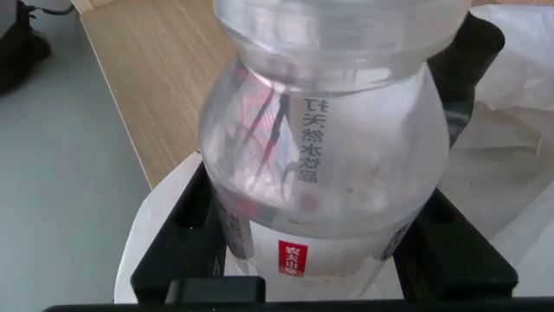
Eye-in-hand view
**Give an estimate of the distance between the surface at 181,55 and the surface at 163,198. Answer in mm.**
267

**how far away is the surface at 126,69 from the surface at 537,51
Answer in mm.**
403

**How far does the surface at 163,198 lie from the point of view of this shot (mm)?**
152

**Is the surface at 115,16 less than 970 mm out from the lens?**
Yes.

